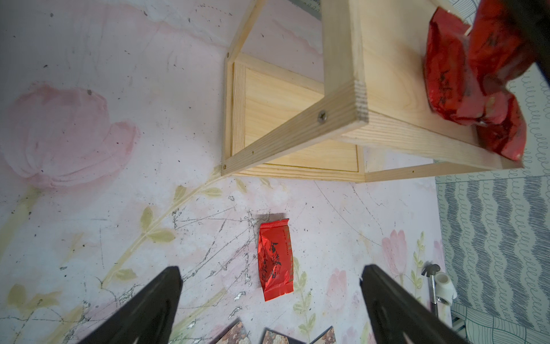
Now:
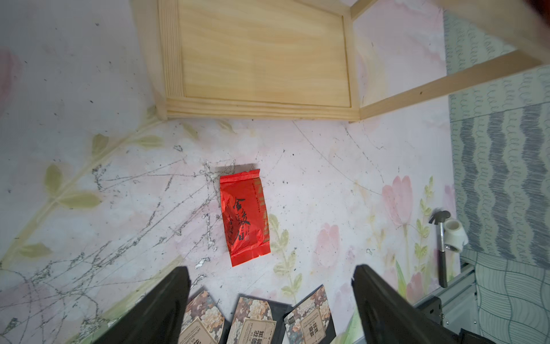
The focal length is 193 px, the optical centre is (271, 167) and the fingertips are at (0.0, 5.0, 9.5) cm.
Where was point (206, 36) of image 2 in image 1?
[261, 118]
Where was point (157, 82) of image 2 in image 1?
[226, 150]
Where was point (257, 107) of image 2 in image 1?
[291, 170]
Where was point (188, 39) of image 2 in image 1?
[249, 121]
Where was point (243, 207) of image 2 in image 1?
[277, 250]
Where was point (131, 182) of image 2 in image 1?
[197, 223]
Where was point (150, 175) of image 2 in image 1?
[210, 218]
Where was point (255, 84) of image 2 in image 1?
[290, 153]
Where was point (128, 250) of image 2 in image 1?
[188, 280]
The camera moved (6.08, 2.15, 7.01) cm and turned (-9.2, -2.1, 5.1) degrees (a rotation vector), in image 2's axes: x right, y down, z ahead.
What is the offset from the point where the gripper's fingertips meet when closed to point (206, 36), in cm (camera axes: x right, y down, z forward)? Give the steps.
Match in image 1: (261, 118)
Lens distortion: small
With the camera's turn undone = (261, 118) rotated by (9.2, 2.1, -5.1) degrees = (262, 84)
Parallax in x = 262 - 206 = 56 px
Pixels from centre = 262 - 271 = -9 px
Depth = (focal length * move right - pixels from centre * move ahead) / parallax = (193 * 6.08 - (-9) * 7.01) / 56 = (1173.44 - (-63.09)) / 56 = 1236.53 / 56 = 22.1 cm
Right of the camera ~ -7.3 cm
Down from the camera ~ -14.1 cm
From the fingertips = (right, down, depth) - fingertips = (-7.3, -14.1, 22.1) - (0.0, 5.0, 9.5) = (-7.3, -19.1, 12.6) cm
Would the fingertips close on that exact spot? no
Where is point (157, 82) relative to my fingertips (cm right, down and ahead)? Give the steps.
Match in image 1: (226, 150)
Lens distortion: small
With the camera's turn undone = (226, 150) rotated by (9.2, 2.1, -5.1) degrees = (230, 122)
Parallax in x = 230 - 157 = 73 px
Pixels from centre = 230 - 271 = -41 px
Depth = (focal length * move right - pixels from centre * move ahead) / parallax = (193 * 6.08 - (-41) * 7.01) / 73 = (1173.44 - (-287.41)) / 73 = 1460.85 / 73 = 20.0 cm
Right of the camera ~ -11.8 cm
Down from the camera ~ -8.3 cm
From the fingertips = (right, down, depth) - fingertips = (-11.8, -8.3, 20.0) - (0.0, 5.0, 9.5) = (-11.8, -13.3, 10.5) cm
Would the fingertips close on that exact spot? no
